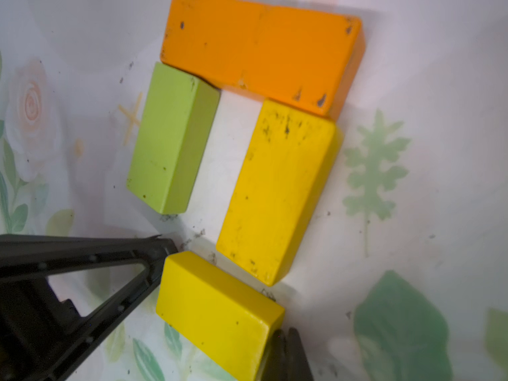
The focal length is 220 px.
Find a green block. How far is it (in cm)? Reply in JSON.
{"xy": [180, 107], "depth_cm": 9.7}
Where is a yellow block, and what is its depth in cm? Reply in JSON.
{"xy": [296, 140], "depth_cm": 7.7}
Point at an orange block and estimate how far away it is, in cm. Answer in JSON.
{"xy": [285, 54], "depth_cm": 7.7}
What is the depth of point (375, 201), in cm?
8.0
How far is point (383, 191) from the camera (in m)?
0.079
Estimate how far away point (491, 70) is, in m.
0.065
